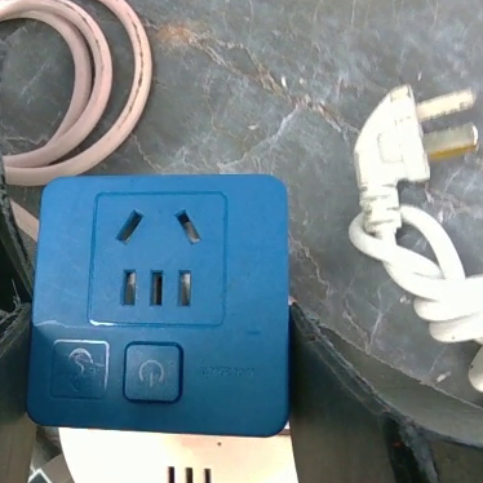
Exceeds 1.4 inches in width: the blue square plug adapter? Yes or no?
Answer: Yes.
